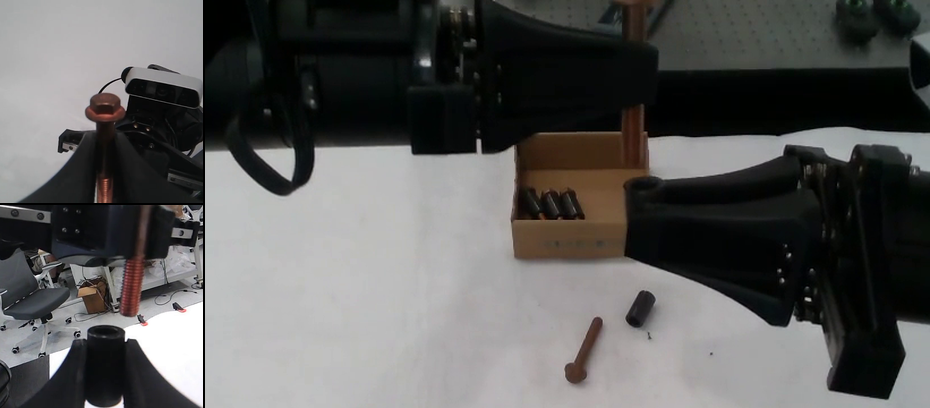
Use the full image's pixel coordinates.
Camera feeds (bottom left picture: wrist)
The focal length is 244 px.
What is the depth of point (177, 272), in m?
2.485
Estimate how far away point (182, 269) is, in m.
2.498
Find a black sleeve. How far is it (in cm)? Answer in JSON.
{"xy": [105, 370], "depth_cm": 10.7}
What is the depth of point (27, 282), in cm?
226.0
